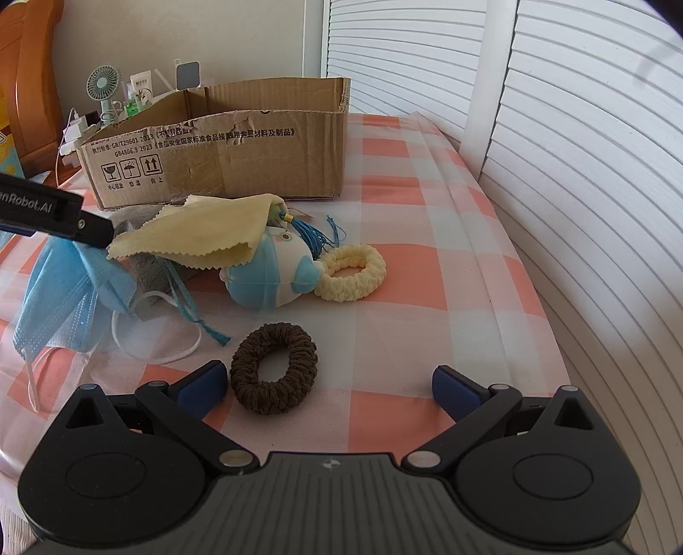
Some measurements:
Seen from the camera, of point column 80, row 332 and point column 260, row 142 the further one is point column 260, row 142.
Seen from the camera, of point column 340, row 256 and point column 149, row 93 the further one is point column 149, row 93.
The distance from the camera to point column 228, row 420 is 13 cm.
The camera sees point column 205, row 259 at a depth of 14 cm.
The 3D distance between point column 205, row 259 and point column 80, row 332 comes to 10 cm.
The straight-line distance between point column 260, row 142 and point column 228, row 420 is 19 cm.
